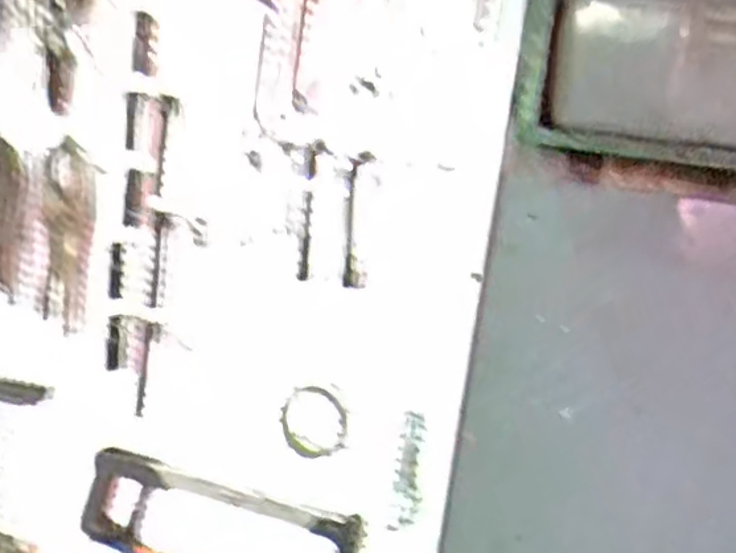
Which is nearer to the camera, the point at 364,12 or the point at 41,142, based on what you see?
the point at 364,12

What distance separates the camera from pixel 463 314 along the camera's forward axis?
93.7 cm

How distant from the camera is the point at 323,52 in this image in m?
0.910

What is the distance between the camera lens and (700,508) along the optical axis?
39.42 inches

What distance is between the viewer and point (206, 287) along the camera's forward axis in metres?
1.010

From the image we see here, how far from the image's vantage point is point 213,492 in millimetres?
1070

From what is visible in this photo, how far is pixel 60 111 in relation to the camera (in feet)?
3.432

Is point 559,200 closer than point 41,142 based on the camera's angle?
Yes

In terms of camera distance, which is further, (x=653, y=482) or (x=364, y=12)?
(x=653, y=482)

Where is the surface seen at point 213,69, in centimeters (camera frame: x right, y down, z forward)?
(-19.0, -25.4, 95.7)

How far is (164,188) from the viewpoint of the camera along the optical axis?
1.005 metres

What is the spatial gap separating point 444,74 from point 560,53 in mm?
176

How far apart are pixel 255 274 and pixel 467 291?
266mm

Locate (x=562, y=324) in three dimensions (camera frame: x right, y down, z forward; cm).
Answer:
(22.5, 5.6, 90.2)

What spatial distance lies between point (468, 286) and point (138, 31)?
52.3 centimetres

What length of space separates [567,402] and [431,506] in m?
0.229

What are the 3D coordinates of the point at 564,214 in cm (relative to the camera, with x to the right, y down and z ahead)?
(23.8, -7.4, 94.3)

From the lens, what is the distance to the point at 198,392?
104.0 cm

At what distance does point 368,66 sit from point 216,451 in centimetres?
54.0

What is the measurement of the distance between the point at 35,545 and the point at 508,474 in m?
0.747

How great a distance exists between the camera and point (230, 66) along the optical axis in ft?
3.109
